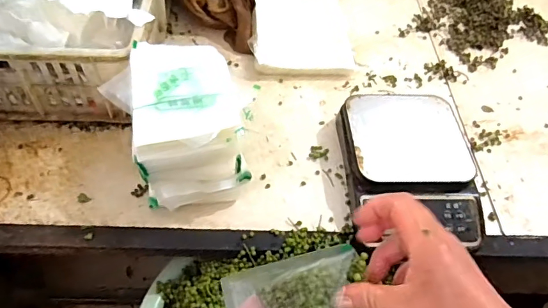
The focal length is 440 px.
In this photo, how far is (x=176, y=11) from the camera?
781mm

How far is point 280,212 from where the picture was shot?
534 millimetres

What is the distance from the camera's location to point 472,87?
70.3 centimetres

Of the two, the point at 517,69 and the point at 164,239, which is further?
the point at 517,69

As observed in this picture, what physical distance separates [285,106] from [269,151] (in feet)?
0.294

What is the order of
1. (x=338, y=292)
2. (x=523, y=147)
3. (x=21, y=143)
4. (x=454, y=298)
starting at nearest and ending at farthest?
(x=454, y=298), (x=338, y=292), (x=21, y=143), (x=523, y=147)

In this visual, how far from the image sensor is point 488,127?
2.128 feet

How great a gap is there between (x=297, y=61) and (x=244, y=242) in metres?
0.314

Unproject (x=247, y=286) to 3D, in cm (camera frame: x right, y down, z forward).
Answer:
(-2.3, 11.6, 38.0)

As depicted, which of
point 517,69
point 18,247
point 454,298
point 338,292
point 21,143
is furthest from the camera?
point 517,69

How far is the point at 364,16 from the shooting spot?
803 mm

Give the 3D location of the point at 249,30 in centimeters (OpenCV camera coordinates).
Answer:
(-4.0, -20.0, 71.2)

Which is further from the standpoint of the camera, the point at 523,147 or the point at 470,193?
the point at 523,147

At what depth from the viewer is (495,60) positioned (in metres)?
0.748

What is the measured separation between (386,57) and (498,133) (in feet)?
0.702

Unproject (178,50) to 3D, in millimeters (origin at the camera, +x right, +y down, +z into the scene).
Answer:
(-113, -122, 514)

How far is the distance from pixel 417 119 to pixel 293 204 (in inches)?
7.92

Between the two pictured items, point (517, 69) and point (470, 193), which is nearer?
point (470, 193)

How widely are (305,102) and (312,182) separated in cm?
14.6

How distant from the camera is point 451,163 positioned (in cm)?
54.5

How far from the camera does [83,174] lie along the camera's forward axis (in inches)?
21.77

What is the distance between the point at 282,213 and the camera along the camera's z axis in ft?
1.750

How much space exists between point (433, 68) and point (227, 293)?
52.8 centimetres
